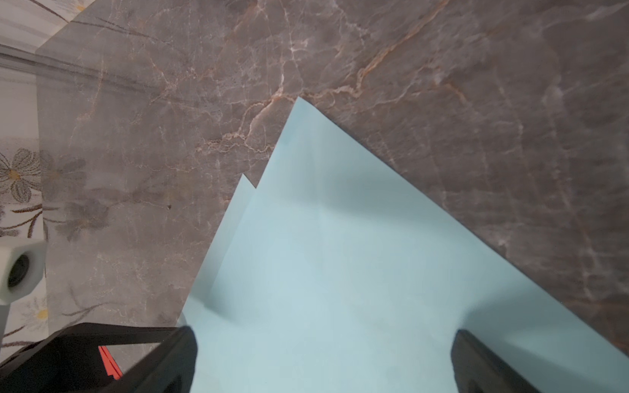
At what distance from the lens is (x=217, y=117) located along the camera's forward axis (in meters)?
0.170

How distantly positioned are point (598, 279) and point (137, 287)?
0.328 m

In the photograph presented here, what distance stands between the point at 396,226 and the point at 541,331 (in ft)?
0.178

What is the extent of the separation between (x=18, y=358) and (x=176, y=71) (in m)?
0.205

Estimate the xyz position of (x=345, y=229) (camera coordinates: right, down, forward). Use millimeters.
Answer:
(15, 14, 118)

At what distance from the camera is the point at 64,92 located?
37.6 cm

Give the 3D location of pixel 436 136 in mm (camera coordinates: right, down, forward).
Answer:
(46, -21, 95)

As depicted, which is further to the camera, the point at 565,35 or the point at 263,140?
the point at 263,140

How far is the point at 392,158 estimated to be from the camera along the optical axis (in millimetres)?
105

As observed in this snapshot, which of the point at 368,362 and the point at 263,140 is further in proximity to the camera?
the point at 263,140

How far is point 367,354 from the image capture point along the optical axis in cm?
11.5

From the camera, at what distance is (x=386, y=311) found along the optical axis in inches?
4.29

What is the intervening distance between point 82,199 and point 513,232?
0.460 m

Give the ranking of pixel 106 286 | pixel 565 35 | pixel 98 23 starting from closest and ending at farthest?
pixel 565 35
pixel 98 23
pixel 106 286

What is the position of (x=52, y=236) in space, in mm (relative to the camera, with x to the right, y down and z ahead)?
(-467, 67, 470)

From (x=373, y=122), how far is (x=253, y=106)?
0.249ft

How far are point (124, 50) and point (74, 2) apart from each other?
0.141 metres

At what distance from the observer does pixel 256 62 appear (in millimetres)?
147

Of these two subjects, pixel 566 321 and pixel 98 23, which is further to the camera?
pixel 98 23

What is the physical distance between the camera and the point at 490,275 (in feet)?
0.284

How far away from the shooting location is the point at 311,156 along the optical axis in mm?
128

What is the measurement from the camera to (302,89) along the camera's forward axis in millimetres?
129

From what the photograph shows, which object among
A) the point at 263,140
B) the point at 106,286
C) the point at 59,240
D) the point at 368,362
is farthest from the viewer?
the point at 59,240
